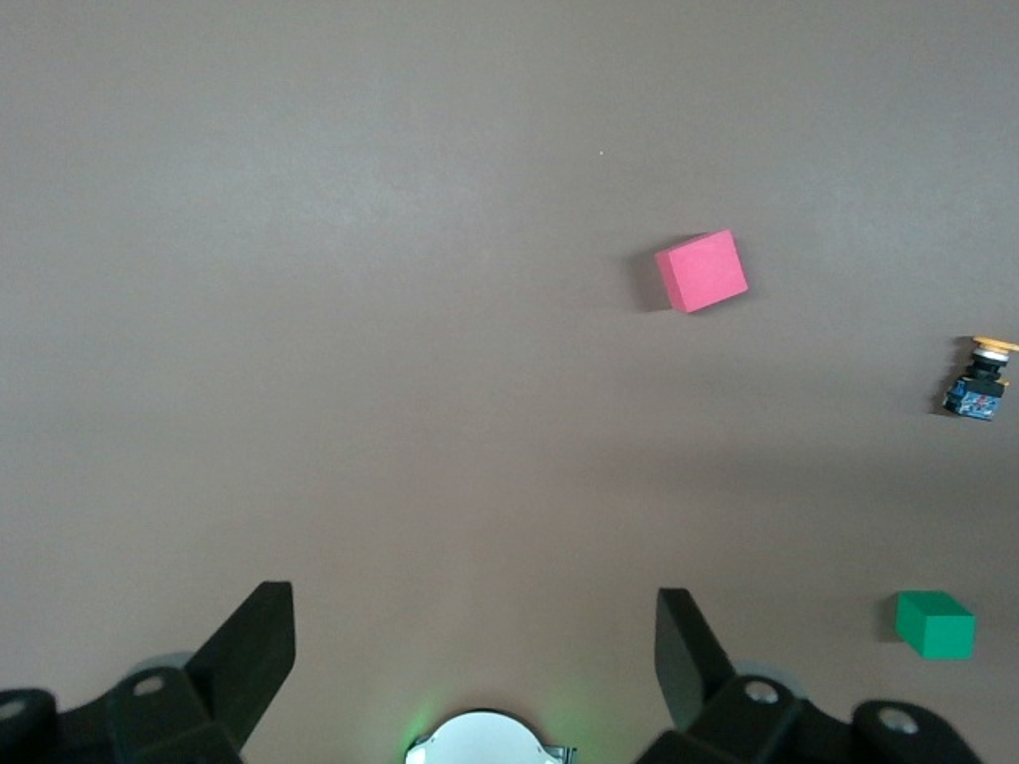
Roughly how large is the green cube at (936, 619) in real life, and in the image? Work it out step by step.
Physical span ≈ 7.0 cm
Endpoints: (936, 591), (936, 658)
Span in pixels = 658 − 591 = 67 px
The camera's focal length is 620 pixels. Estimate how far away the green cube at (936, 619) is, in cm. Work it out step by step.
Distance = focal length × physical span ÷ span in pixels = 620 × 7.0 ÷ 67 = 64.8 cm
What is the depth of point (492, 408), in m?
0.656
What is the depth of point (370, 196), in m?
0.619
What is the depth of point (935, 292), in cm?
61.5
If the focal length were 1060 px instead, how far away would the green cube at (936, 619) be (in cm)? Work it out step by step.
Distance = focal length × physical span ÷ span in pixels = 1060 × 7.0 ÷ 67 = 110.7 cm
